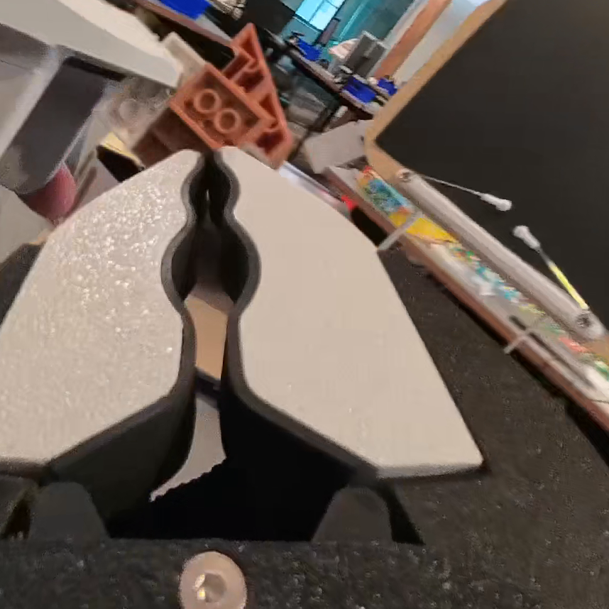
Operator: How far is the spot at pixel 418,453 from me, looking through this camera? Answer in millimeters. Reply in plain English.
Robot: The spot at pixel 418,453 is at a depth of 73 mm.
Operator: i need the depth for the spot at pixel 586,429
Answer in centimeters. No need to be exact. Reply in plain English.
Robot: Looking through the camera, the spot at pixel 586,429 is about 172 cm away.
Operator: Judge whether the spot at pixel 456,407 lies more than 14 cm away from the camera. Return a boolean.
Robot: False
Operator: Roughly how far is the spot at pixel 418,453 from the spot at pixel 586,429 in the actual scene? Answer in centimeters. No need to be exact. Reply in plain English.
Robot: Measured point to point, the spot at pixel 418,453 and the spot at pixel 586,429 are 180 cm apart.
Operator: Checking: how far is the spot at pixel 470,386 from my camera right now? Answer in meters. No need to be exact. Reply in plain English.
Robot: Along the camera's viewing axis, the spot at pixel 470,386 is 0.08 m out.
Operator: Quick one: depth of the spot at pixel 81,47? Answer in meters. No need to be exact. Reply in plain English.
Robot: The camera is separated from the spot at pixel 81,47 by 0.13 m.
